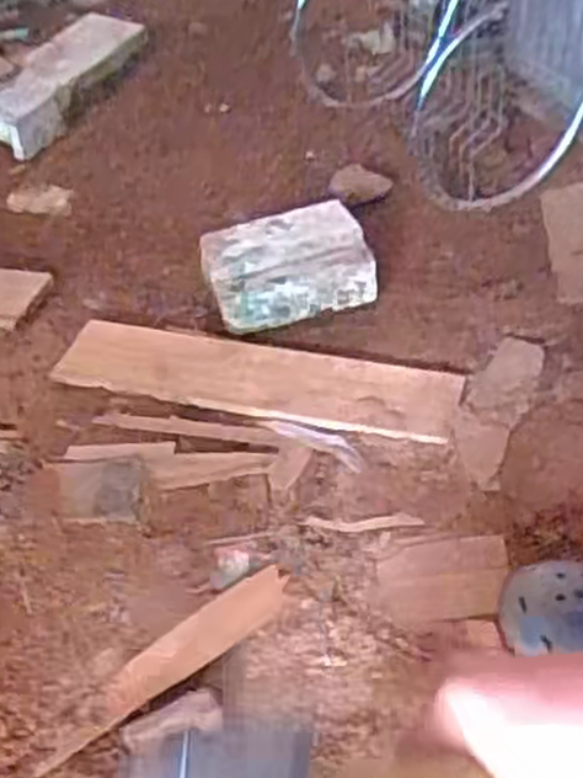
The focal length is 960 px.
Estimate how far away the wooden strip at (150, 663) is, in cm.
75.1
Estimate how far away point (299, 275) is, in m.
1.00
